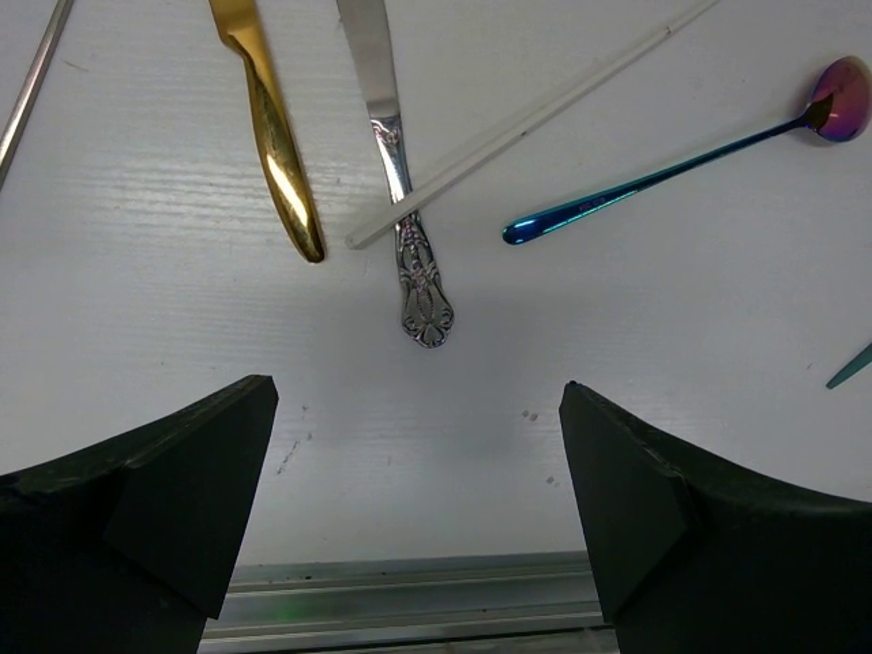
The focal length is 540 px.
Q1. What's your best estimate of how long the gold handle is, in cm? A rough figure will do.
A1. 10 cm.

